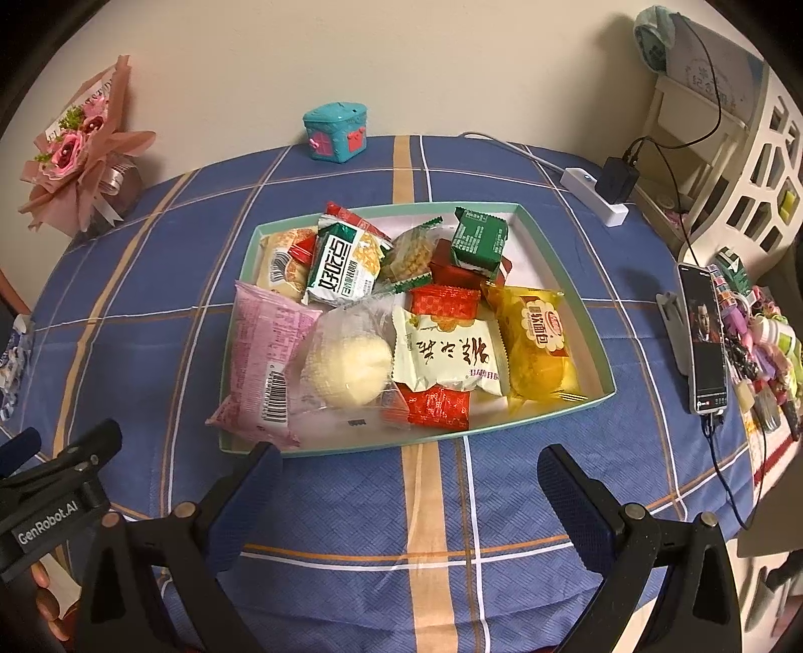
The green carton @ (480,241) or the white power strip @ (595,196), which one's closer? The green carton.
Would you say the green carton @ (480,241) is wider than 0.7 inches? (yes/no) Yes.
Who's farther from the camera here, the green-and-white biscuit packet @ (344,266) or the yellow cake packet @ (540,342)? The green-and-white biscuit packet.
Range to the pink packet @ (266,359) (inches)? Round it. 7 inches.
